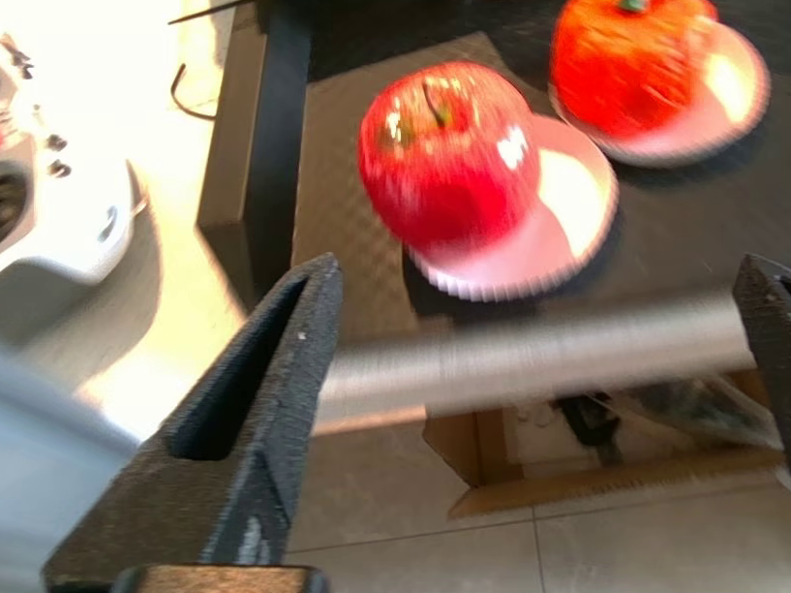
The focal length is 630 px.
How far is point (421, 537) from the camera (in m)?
1.072
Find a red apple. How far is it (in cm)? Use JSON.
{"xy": [445, 133], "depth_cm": 24.6}
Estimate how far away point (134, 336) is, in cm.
32.0
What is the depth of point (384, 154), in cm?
25.0
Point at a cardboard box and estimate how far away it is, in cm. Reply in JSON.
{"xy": [519, 475], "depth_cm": 92.9}
